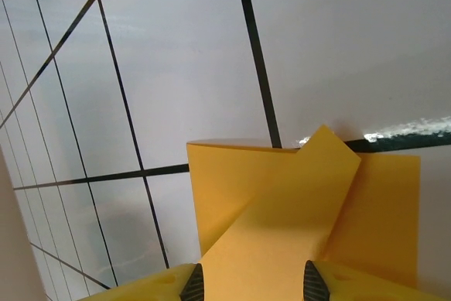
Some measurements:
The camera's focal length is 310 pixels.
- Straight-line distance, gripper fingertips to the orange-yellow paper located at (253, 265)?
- 0.018 meters
